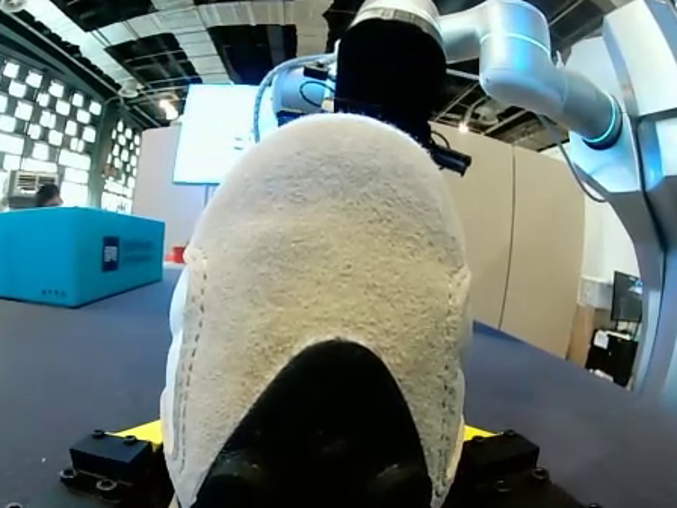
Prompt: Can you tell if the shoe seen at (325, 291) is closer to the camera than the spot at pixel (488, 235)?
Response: yes

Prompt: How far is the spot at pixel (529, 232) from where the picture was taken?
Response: 229 cm

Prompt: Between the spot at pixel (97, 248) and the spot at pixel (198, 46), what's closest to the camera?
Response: the spot at pixel (97, 248)

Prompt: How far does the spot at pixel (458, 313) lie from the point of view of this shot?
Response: 7 cm

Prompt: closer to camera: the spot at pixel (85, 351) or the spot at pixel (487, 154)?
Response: the spot at pixel (85, 351)

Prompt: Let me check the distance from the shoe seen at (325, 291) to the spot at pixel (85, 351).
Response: 26 cm

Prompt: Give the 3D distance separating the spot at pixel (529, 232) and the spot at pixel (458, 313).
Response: 272 cm

